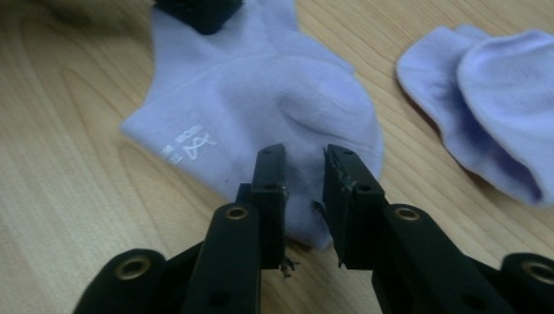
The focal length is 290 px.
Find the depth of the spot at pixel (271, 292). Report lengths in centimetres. 9.8 cm.
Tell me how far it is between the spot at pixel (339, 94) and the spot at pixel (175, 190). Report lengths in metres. 0.071 m.
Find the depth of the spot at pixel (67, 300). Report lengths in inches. 3.6 in.
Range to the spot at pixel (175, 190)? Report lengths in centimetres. 11.0 cm.
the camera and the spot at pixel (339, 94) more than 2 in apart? Yep.
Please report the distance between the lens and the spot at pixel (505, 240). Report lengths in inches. 4.5 in.
